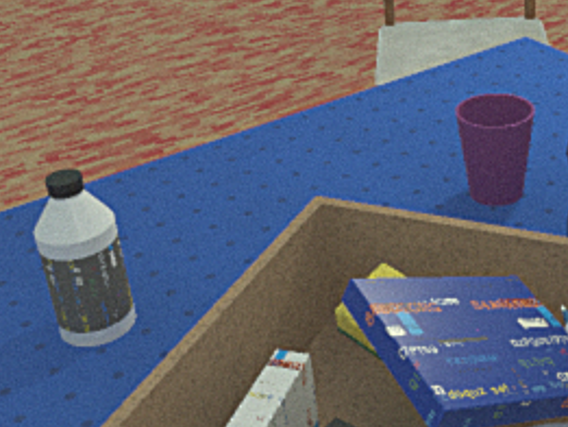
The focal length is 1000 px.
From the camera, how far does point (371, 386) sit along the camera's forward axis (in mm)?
832

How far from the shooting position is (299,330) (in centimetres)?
86.4

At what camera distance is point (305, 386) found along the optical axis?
2.482 feet

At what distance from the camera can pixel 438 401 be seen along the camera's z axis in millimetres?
600

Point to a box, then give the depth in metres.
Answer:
[275, 415], 0.710 metres

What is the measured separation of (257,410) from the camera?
71.3cm

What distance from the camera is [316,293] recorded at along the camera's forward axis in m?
0.883

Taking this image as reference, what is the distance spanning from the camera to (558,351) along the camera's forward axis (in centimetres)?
68.6

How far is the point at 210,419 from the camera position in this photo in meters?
0.758
